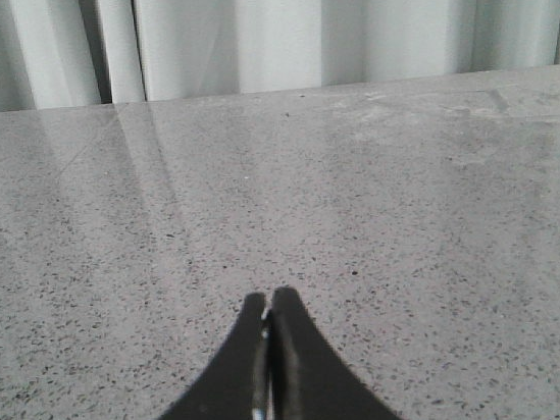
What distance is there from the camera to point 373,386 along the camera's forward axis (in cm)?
21.0

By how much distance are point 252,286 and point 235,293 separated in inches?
0.40

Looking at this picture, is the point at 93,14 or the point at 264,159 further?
the point at 93,14

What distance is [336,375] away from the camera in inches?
3.11

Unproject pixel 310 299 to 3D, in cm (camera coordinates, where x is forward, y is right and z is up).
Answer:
(26.3, 1.6, -4.6)

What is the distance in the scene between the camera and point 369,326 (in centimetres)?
24.1

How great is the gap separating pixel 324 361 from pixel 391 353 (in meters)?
0.153

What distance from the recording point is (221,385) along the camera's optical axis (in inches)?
2.99

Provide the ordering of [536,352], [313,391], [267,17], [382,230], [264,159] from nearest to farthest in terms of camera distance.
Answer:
[313,391] → [536,352] → [382,230] → [264,159] → [267,17]

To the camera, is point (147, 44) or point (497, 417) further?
point (147, 44)

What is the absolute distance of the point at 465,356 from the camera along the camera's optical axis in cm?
22.1

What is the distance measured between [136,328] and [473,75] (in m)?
0.547

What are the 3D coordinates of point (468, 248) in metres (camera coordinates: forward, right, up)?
(0.294, 0.109, -0.022)

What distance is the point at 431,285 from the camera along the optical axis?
26.5 cm

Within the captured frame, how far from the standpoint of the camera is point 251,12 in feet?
2.013

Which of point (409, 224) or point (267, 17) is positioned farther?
point (267, 17)

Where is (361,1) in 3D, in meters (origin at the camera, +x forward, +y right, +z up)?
(0.619, 0.101, 0.259)

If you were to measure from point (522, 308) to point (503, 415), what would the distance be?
0.222 ft

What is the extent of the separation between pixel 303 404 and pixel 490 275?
22.5cm

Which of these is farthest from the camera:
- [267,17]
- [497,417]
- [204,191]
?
[267,17]

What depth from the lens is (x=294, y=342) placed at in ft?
0.291

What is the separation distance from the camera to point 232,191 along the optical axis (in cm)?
38.7

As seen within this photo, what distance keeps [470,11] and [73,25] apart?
0.494 m
